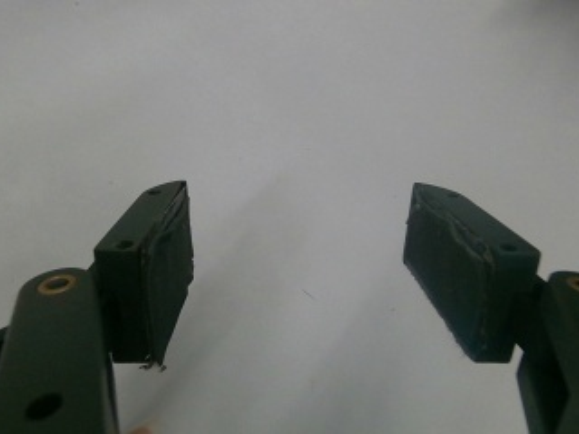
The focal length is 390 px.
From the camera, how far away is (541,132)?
0.756ft

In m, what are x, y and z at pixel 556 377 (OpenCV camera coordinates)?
(0.044, 0.026, 0.066)

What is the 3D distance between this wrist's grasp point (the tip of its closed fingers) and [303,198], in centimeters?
6.2

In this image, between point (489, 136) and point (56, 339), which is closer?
point (56, 339)

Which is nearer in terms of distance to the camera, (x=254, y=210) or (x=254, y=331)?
(x=254, y=331)

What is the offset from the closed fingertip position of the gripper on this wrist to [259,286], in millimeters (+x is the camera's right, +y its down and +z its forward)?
(-12, 31, 40)

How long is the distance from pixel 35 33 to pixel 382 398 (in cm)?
20.9

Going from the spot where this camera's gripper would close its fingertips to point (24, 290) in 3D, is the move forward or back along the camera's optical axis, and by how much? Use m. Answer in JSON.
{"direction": "back", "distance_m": 0.038}

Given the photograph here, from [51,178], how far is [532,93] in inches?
10.48

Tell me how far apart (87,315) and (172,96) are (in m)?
0.131

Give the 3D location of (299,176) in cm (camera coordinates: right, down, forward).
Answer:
(0.4, -1.8, 17.3)

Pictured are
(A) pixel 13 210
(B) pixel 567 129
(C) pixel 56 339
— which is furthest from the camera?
(B) pixel 567 129

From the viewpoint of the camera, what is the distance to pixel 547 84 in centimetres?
25.3

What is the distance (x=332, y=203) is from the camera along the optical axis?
6.77 inches

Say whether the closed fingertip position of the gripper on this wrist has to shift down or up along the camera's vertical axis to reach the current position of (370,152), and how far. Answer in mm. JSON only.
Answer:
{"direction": "up", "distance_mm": 26}

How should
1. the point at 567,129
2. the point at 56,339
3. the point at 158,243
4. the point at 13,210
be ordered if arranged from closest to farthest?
1. the point at 56,339
2. the point at 158,243
3. the point at 13,210
4. the point at 567,129

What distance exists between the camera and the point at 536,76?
253 mm

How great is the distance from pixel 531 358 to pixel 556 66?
26.6cm

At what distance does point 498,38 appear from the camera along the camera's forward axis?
260mm

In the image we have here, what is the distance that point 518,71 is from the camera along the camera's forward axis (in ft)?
0.823

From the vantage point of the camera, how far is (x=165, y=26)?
0.190 m

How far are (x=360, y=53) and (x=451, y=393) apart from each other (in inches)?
6.81

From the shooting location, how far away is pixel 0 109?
0.491 feet

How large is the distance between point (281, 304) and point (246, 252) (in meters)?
0.024

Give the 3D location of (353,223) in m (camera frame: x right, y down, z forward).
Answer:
(0.027, 0.003, 0.170)

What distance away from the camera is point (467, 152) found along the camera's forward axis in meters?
0.208

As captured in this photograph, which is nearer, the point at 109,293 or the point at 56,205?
the point at 109,293
